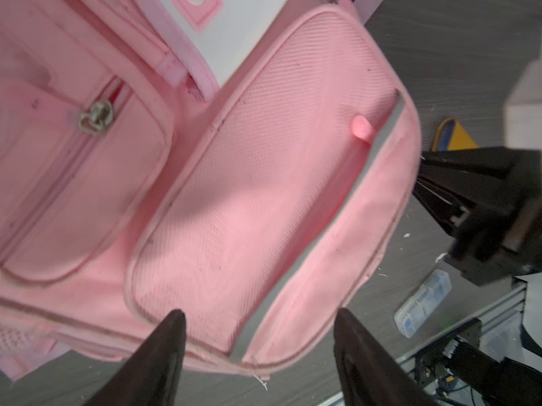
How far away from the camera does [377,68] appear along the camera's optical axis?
164 millimetres

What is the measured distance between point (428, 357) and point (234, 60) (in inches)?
22.39

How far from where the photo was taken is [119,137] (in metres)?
0.109

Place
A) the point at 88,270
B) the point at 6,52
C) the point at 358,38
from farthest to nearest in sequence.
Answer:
the point at 358,38 > the point at 88,270 > the point at 6,52

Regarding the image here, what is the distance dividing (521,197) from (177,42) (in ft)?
0.716

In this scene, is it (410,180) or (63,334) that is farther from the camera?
(410,180)

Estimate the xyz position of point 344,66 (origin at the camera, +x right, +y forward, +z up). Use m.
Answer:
(0.049, 0.154, 0.086)

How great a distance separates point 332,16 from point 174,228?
15.6cm

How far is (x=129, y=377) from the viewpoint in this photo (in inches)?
2.39

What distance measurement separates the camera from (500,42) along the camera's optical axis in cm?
42.4

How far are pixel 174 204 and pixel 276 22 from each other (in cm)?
11.6

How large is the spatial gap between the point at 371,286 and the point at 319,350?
4.69 inches

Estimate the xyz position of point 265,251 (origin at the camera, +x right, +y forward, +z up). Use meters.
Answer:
(-0.004, 0.158, -0.031)

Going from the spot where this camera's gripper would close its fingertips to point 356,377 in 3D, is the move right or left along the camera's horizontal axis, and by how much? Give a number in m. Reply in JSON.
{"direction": "right", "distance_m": 0.036}

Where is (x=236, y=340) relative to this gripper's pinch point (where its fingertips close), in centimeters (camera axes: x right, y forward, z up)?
(-1.7, 5.9, -3.9)

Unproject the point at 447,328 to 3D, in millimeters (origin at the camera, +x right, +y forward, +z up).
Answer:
(352, 488, -234)

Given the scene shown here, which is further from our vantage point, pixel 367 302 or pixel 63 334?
pixel 367 302

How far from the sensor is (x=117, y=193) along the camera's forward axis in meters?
0.116

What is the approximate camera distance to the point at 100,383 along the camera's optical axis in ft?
0.701

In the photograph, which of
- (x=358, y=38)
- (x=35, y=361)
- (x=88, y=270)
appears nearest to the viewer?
(x=88, y=270)

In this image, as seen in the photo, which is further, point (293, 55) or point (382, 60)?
point (382, 60)

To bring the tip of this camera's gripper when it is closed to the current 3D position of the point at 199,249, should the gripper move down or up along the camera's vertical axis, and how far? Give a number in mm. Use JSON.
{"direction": "up", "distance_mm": 22}

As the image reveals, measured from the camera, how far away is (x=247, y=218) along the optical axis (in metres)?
0.146

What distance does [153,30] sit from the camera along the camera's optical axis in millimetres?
105

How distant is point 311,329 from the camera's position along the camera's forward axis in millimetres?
179

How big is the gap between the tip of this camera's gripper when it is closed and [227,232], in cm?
5.9

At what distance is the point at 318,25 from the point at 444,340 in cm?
57.4
